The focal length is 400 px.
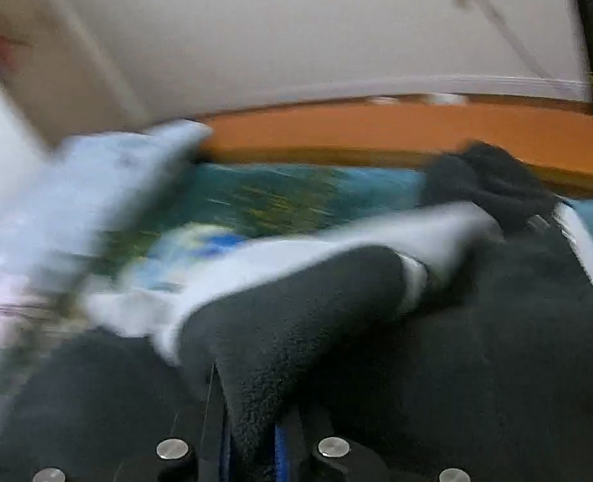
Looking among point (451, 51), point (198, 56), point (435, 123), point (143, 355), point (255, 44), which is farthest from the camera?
point (198, 56)

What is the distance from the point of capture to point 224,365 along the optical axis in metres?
0.100

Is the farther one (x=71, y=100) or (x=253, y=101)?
(x=71, y=100)

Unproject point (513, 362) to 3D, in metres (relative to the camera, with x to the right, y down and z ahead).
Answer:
(0.089, 0.047, 0.137)

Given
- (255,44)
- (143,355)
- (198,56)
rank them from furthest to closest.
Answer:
1. (198,56)
2. (255,44)
3. (143,355)

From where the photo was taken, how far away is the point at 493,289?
0.550ft

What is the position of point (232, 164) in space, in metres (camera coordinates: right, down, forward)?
(-0.098, -0.120, 0.605)

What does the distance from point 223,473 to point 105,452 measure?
0.403ft

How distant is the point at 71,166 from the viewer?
1026 mm

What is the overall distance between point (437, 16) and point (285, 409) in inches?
60.53

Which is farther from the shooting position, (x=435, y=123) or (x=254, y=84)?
(x=254, y=84)

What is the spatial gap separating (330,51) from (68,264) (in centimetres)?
155.5

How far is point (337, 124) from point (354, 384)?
425 mm

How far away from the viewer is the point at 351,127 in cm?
48.4

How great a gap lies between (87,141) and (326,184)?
1.101 metres

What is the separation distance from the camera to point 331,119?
52.8 centimetres

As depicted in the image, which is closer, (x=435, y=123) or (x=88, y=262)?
(x=435, y=123)

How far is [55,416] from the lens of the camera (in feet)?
0.548

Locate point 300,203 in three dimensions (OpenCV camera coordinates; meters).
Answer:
(0.004, -0.043, 0.451)

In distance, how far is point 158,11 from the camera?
204.2cm

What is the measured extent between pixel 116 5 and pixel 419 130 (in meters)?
2.683

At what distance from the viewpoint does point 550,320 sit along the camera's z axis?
0.140 metres

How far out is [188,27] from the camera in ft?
6.654
